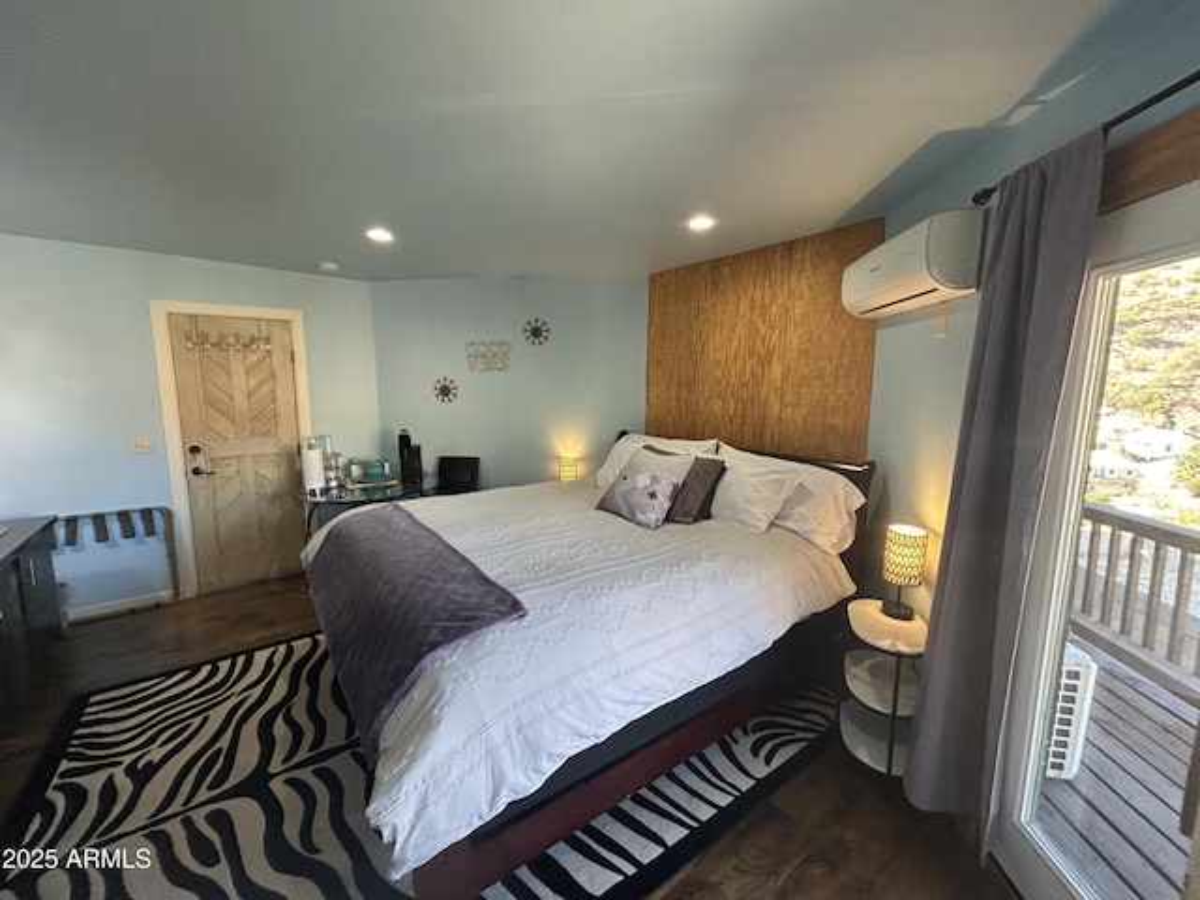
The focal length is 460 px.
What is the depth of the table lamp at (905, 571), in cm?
184.3
